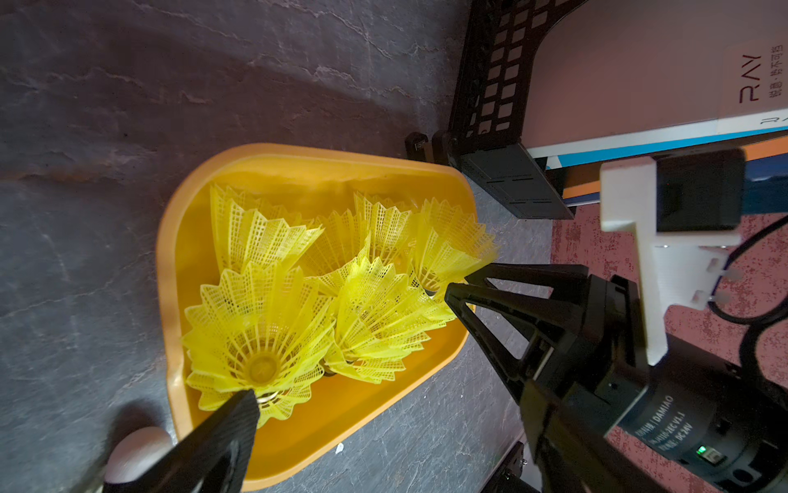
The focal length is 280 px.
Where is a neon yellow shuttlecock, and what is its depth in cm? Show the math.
Position in the image: (258, 339)
Edges: (189, 321), (321, 359)
Span in pixels = sqrt((321 - 189)^2 + (359 - 321)^2) = 137 px
Actual span: about 6.2 cm
Depth = focal length * actual span / span in pixels = 280 * 6.2 / 137 = 12.7 cm
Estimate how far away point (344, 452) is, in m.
0.261
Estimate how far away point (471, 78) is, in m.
0.331
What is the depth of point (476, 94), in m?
0.328
